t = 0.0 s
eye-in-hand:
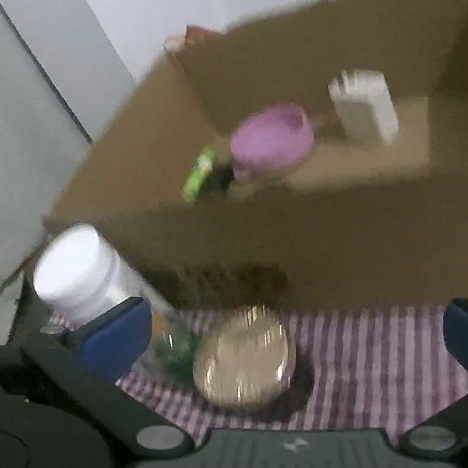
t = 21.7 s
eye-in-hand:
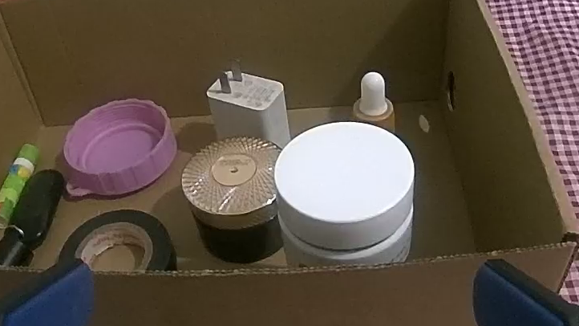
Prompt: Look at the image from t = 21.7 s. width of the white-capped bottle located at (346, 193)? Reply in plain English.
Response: My estimate is 1.8in.

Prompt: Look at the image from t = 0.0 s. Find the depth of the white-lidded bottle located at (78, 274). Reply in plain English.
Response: About 7.9in.

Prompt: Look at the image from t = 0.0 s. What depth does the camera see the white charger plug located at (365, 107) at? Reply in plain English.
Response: The depth is 13.2in.

